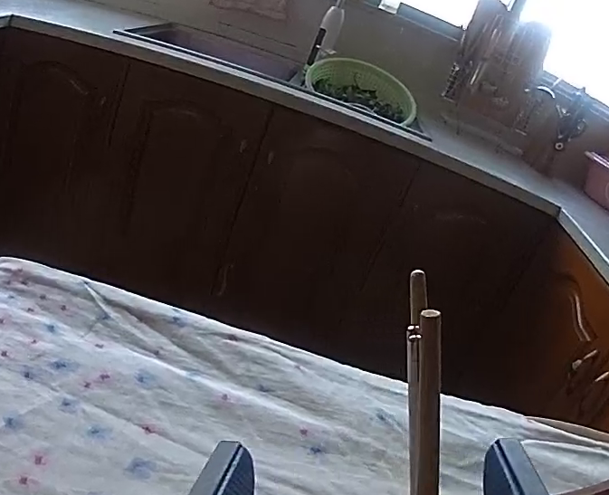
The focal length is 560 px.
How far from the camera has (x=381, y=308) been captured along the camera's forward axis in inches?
55.78

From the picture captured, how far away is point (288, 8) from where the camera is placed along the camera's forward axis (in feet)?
5.410

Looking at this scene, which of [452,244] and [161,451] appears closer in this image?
[161,451]

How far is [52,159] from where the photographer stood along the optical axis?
1323mm

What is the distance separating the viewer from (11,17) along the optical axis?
3.841 ft

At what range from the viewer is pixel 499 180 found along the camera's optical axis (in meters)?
1.261

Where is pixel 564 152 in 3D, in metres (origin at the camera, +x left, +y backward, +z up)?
(-0.811, -1.621, 0.319)

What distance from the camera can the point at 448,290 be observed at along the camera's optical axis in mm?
1376

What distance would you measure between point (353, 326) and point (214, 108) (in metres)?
0.653

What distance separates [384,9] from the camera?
5.339 feet

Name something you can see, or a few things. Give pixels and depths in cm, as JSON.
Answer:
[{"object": "chopsticks", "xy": [425, 439], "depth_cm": 13.9}]

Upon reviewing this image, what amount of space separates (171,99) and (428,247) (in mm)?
708

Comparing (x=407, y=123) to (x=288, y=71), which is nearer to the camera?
(x=407, y=123)

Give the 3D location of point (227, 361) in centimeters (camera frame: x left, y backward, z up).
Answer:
(6.2, -43.7, -9.0)

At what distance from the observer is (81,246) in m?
1.417

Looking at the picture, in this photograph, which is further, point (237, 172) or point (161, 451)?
point (237, 172)

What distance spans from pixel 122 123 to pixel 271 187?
0.397 meters

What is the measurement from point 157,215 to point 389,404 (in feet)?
3.398
